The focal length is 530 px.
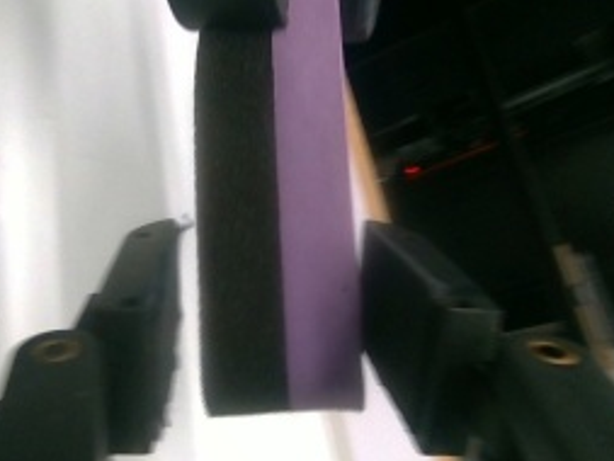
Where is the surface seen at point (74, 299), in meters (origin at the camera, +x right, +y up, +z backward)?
(-0.081, -0.024, -0.173)

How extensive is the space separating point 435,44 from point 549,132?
0.810 metres

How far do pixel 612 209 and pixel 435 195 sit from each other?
0.855 meters

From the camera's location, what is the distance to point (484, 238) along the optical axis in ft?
6.215

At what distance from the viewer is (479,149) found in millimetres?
2006

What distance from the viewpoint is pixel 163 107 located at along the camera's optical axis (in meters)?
0.262

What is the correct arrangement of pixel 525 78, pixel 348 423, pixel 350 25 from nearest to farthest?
pixel 350 25, pixel 348 423, pixel 525 78

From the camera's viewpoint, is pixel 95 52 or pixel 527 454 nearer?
pixel 527 454

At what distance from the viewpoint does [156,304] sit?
0.077 m

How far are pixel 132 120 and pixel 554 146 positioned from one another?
2563 mm

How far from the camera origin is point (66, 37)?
22.1cm

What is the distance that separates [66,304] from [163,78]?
0.482 ft

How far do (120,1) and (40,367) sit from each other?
0.252m

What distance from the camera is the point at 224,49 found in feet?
0.290

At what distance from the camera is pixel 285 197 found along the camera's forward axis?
0.284ft

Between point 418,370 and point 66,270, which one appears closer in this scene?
point 418,370

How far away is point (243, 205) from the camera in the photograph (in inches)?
3.35

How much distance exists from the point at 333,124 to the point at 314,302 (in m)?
0.031

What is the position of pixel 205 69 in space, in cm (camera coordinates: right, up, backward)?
(-1.7, 2.7, -8.8)

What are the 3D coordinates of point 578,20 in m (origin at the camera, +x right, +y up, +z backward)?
(0.953, 0.746, -2.069)

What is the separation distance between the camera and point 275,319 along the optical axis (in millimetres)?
82

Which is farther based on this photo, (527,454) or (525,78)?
(525,78)

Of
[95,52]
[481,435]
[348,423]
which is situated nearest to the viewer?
[481,435]
